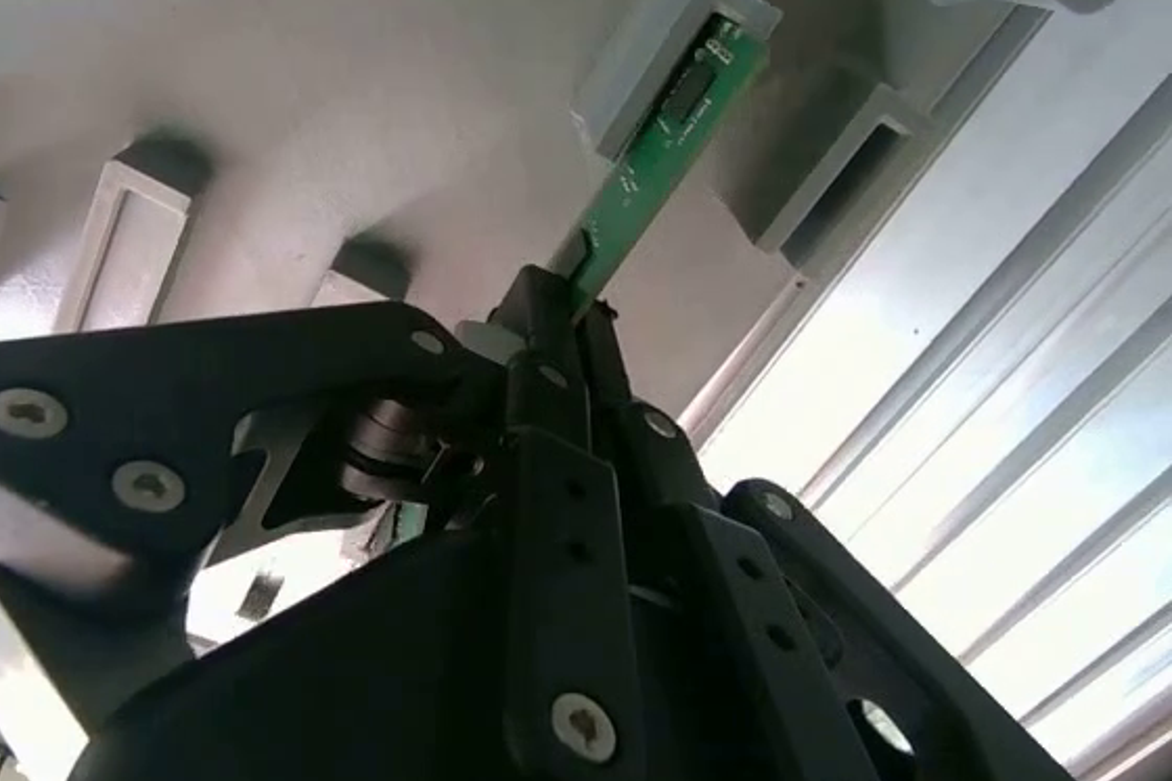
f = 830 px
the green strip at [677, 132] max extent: 0.05 metres
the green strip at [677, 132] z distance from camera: 0.15 metres
